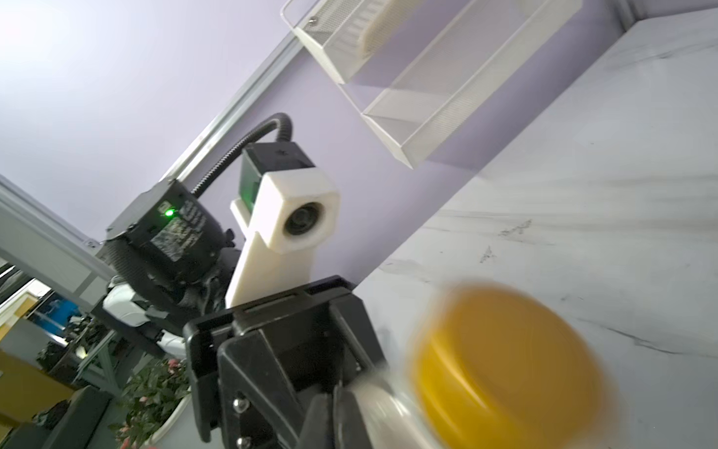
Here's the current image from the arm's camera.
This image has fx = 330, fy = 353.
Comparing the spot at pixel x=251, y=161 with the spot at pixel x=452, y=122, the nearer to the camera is the spot at pixel x=251, y=161.
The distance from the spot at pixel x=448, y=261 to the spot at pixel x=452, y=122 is 21 centimetres.
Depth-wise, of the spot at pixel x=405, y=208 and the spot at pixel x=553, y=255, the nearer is the spot at pixel x=553, y=255.
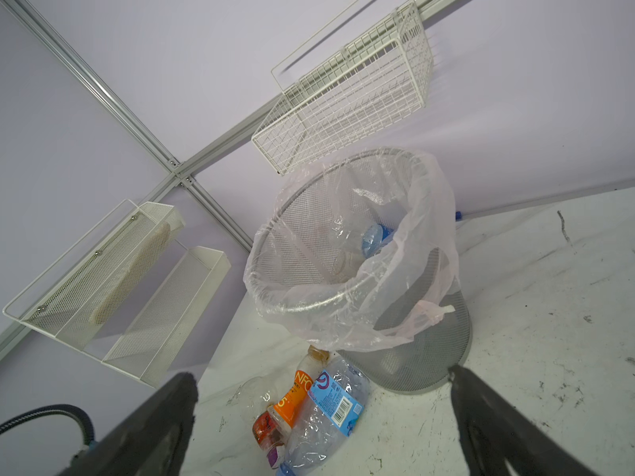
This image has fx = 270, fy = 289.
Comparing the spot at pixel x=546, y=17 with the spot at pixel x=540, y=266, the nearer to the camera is the spot at pixel x=546, y=17.
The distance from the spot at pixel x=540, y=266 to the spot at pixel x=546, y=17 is 34 centimetres.
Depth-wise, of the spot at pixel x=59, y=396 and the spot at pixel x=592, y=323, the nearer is the spot at pixel x=592, y=323.
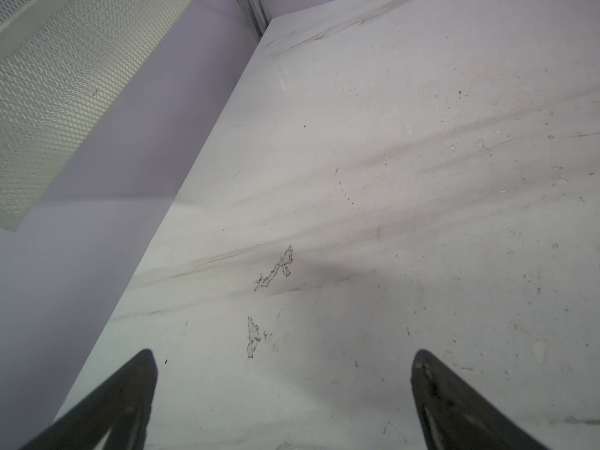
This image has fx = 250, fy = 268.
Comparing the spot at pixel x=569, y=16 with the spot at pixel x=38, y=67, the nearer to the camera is the spot at pixel x=38, y=67.
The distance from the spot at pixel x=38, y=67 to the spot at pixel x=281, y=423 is 24 centimetres.
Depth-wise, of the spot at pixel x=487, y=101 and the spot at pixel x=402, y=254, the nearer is the spot at pixel x=402, y=254.
